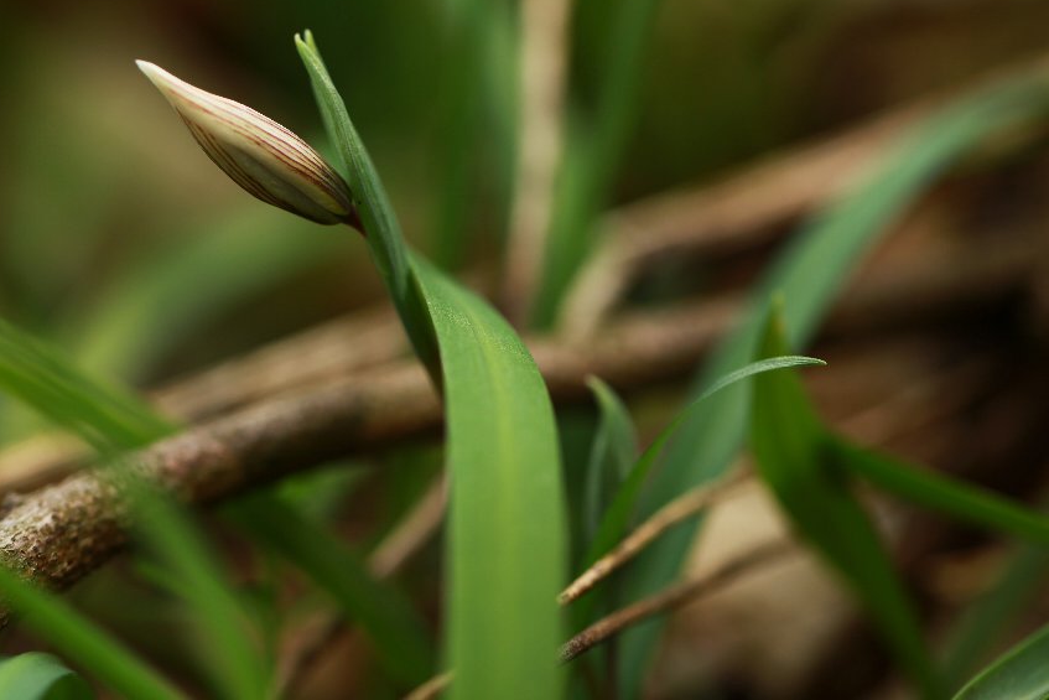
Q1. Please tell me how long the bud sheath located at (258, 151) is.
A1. About 19 mm.

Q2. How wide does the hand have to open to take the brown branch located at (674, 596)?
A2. Roughly 2 mm.

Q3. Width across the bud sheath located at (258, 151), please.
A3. roughly 5 mm

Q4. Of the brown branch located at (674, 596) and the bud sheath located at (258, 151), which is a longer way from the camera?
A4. The brown branch.

